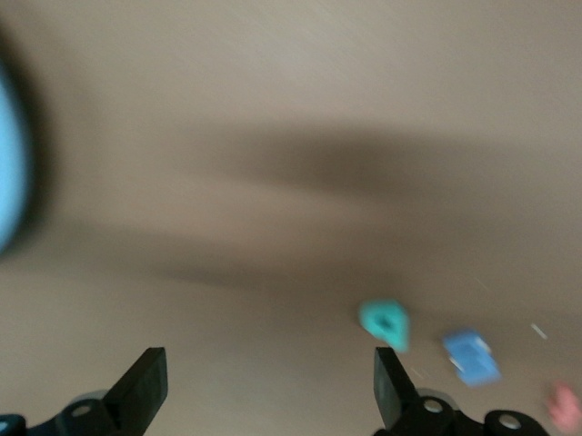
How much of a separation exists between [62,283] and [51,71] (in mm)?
143

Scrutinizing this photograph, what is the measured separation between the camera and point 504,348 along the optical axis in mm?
238

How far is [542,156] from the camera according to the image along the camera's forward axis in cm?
19.3

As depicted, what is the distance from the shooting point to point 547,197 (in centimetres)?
20.1

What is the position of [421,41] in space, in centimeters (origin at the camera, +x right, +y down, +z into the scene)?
(6.5, -9.3, 17.9)

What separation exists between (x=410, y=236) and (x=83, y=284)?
227mm

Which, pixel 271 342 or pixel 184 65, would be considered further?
pixel 271 342

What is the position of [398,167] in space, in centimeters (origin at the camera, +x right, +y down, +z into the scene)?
(6.0, -3.1, 20.2)

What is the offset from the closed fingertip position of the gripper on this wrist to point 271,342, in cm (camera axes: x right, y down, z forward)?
(-0.6, 2.5, 8.9)

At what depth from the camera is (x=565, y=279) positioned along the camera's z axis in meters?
0.217

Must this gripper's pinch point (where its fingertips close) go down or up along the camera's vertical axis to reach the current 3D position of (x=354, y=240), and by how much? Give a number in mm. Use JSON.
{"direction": "up", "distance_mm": 51}

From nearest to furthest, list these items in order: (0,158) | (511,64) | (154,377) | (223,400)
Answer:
(154,377) < (511,64) < (0,158) < (223,400)

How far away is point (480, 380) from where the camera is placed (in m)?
0.249

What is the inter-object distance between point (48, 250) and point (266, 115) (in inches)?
7.06

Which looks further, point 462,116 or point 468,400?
point 468,400

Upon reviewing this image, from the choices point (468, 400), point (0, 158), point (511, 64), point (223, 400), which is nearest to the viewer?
point (511, 64)

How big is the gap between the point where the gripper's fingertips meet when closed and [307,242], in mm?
79

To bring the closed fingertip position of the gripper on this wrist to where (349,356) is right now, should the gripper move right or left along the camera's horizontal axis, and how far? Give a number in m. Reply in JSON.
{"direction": "right", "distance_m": 0.050}

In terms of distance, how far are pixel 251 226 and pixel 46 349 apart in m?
0.200

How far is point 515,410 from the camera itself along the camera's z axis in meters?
0.255

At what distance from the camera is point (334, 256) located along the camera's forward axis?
0.738 feet

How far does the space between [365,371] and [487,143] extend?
0.571 feet

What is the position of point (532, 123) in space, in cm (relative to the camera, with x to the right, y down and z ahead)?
(12.8, -5.3, 18.8)

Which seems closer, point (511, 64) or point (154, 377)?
point (154, 377)

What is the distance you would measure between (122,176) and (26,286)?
0.121 metres

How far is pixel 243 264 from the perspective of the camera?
9.17 inches

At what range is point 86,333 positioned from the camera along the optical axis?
265 mm
